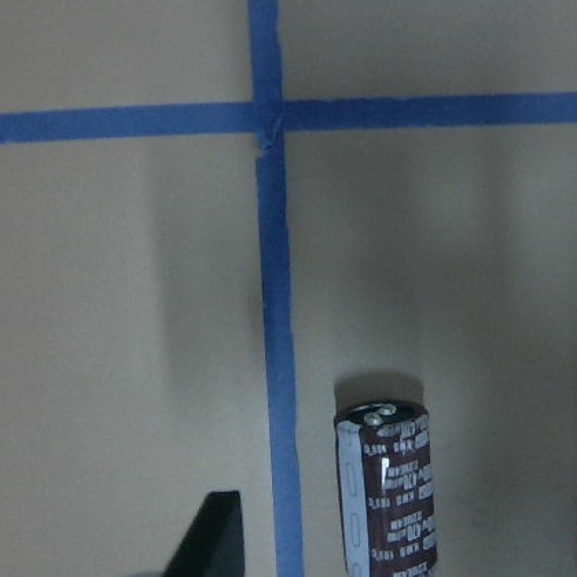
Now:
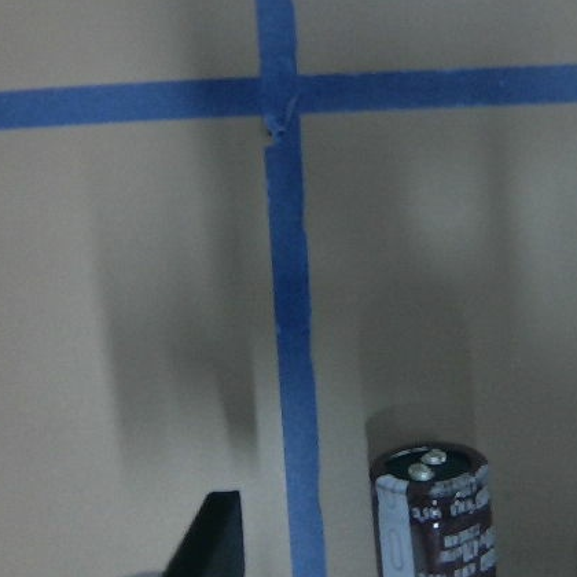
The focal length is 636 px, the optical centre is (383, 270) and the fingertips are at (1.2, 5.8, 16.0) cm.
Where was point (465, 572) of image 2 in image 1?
[405, 498]
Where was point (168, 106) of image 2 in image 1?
[178, 124]
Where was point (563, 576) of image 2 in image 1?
[488, 509]
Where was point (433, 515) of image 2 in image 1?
[380, 450]
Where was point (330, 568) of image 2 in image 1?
[304, 503]
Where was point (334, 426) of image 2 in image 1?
[308, 386]
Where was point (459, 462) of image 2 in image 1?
[405, 413]
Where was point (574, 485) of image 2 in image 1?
[501, 434]
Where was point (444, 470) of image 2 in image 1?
[392, 418]
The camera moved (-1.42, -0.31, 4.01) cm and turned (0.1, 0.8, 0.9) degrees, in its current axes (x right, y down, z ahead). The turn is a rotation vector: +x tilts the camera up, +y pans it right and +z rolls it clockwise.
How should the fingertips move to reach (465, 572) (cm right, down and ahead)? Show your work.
Same point in image 1: (405, 498)
Lens distortion: small
Without the rotation = (405, 498) rotated by (-0.1, -0.8, -0.9) degrees = (400, 499)
Parallax in y = 499 - 572 = -73 px
Pixels from centre = 499 - 270 = 229 px
Depth = (focal length * move down - pixels from centre * move ahead) / parallax = (636 * (-0.31) - 229 * 4.01) / (-73) = (-197.16 - 918.29) / (-73) = -1115.45 / (-73) = 15.3 cm
Right of the camera = (x - centre x) * depth / focal length = (465 - 383) * 15.3 / 636 = 2.0 cm
Down from the camera = (y - centre y) * depth / focal length = (572 - 270) * 15.3 / 636 = 7.3 cm
From the fingertips = (right, down, depth) - fingertips = (2.0, 7.3, 15.3) - (1.2, 5.8, 16.0) = (0.8, 1.5, -0.7) cm
Is that point where the fingertips would close? maybe
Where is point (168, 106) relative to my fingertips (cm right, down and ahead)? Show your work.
Same point in image 1: (178, 124)
Lens distortion: small
Without the rotation = (178, 124) rotated by (-0.1, -0.8, -0.9) degrees = (166, 128)
Parallax in y = 128 - 106 = 22 px
Pixels from centre = 128 - 270 = -142 px
Depth = (focal length * move down - pixels from centre * move ahead) / parallax = (636 * (-0.31) - (-142) * 4.01) / 22 = (-197.16 - (-569.42)) / 22 = 372.26 / 22 = 16.9 cm
Right of the camera = (x - centre x) * depth / focal length = (168 - 383) * 16.9 / 636 = -5.7 cm
Down from the camera = (y - centre y) * depth / focal length = (106 - 270) * 16.9 / 636 = -4.4 cm
From the fingertips = (right, down, depth) - fingertips = (-5.7, -4.4, 16.9) - (1.2, 5.8, 16.0) = (-6.9, -10.2, 0.9) cm
Is that point where the fingertips would close? no
